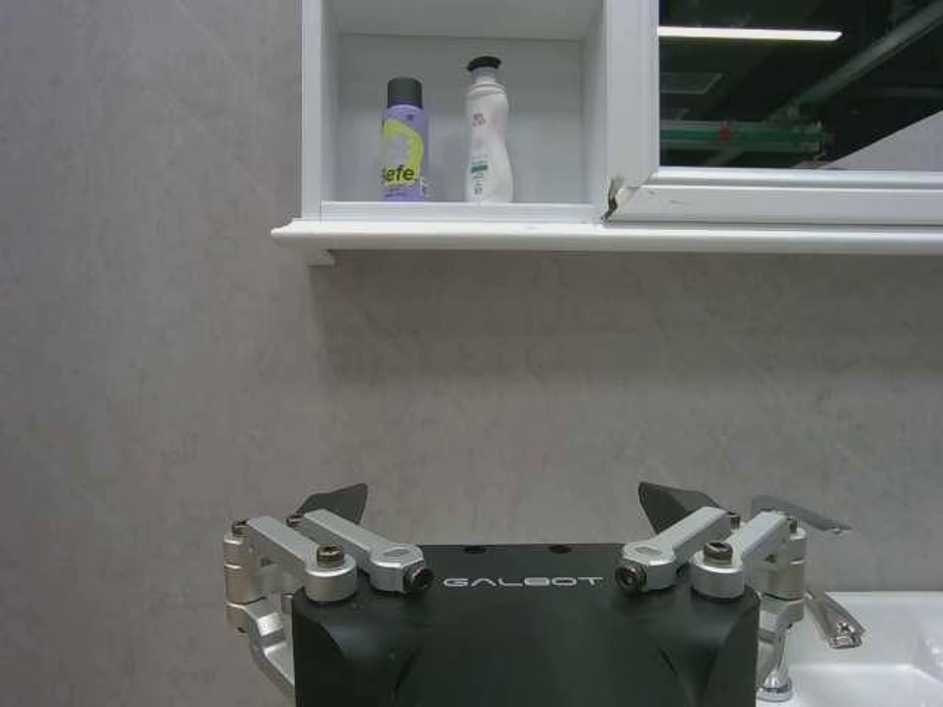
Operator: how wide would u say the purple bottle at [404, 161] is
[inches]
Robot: Around 1.6 inches across.
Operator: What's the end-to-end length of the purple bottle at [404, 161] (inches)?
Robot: About 4.6 inches, I think.
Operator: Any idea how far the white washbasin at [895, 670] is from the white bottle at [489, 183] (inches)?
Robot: Roughly 26.0 inches in a straight line.
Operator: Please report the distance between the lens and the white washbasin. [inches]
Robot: Close to 23.8 inches.
